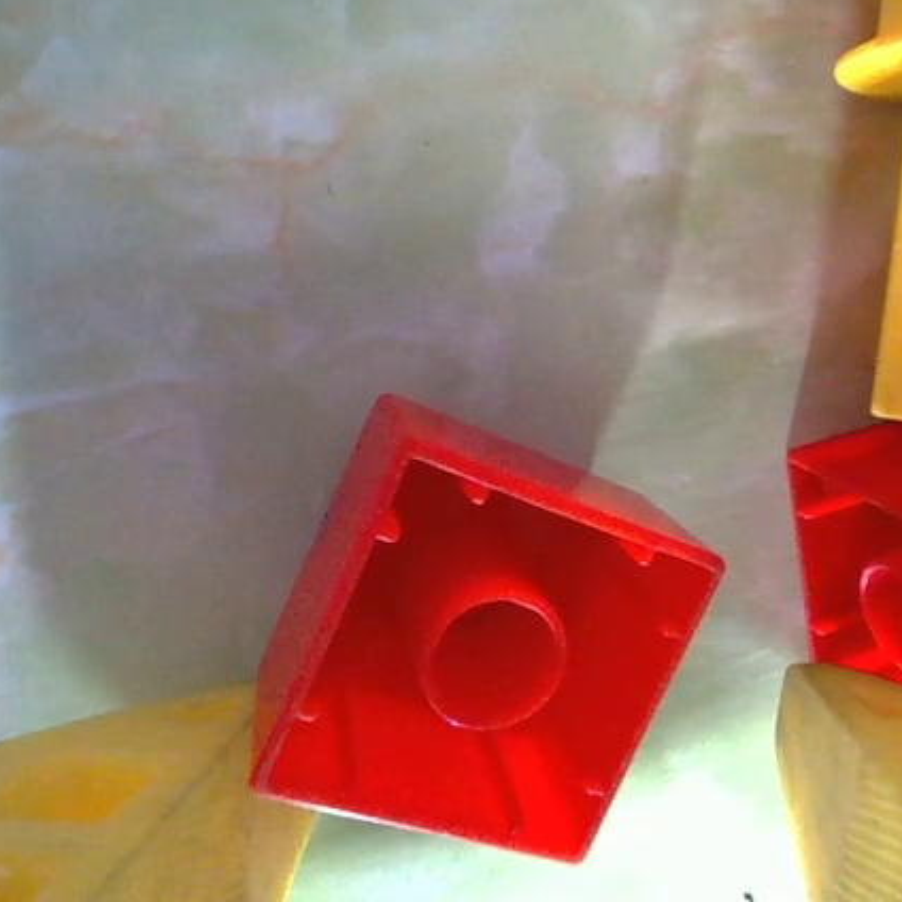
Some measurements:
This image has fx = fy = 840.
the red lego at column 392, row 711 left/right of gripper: Left.
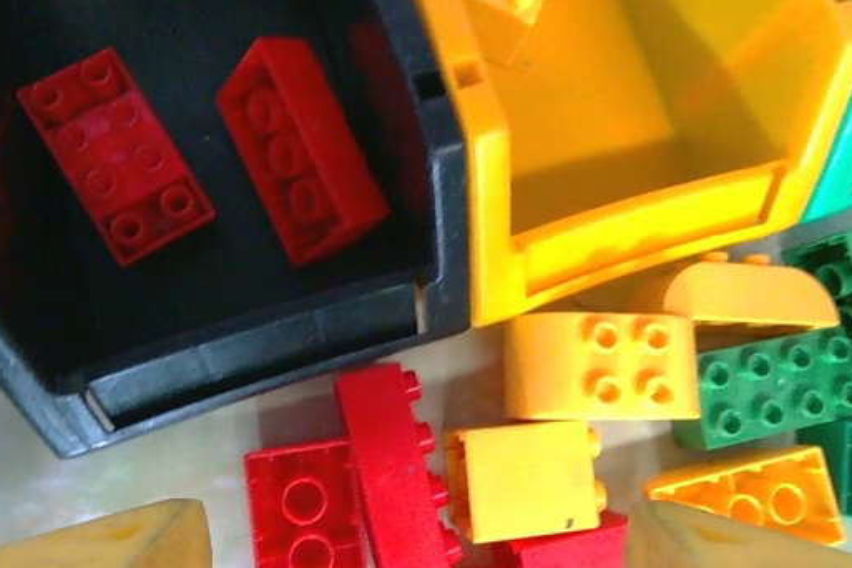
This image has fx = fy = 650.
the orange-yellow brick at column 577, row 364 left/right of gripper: Right.
